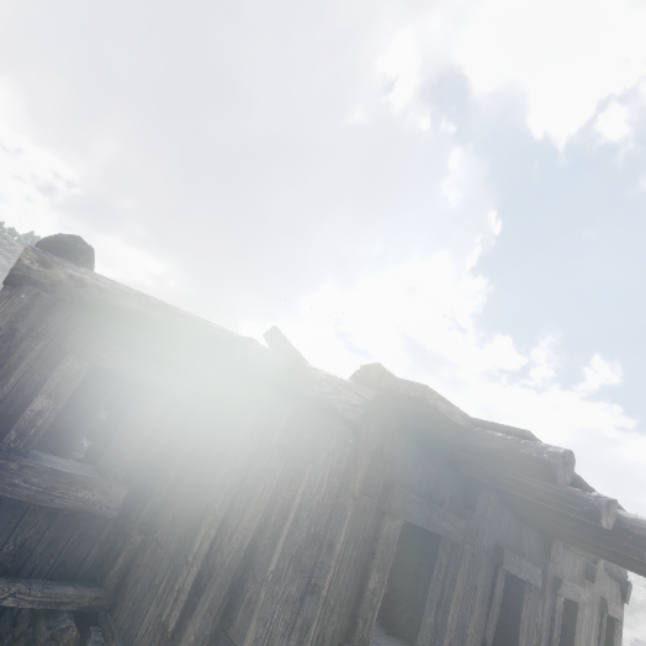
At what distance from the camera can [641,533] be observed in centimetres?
308

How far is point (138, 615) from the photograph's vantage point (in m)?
3.22

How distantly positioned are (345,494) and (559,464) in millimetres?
1368

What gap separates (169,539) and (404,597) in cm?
225

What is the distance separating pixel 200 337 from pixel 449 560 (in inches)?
136

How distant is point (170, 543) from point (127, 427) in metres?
1.25

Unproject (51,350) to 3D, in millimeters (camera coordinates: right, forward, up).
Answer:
(-2532, 3486, -273)

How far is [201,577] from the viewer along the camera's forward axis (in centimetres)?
307

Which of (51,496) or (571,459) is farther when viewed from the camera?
(51,496)

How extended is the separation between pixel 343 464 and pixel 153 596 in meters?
2.12

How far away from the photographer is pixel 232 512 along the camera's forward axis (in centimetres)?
330

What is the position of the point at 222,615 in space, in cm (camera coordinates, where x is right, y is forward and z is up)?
(-74, 274, -214)

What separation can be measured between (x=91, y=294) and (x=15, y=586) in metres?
2.57

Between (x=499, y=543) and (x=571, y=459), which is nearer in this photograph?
(x=571, y=459)

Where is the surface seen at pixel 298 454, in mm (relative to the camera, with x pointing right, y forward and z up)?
(-211, 3233, -1108)

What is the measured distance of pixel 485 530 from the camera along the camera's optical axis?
14.4 feet

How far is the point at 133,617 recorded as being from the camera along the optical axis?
3240mm

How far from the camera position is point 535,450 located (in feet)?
8.20

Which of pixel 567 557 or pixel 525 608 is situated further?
pixel 567 557

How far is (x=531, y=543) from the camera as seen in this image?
5.33 metres

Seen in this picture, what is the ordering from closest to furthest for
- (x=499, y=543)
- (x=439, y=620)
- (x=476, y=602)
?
(x=439, y=620) < (x=476, y=602) < (x=499, y=543)

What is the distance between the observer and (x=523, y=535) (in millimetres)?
5179

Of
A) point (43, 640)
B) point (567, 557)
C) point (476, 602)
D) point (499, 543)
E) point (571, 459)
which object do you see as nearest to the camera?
point (571, 459)
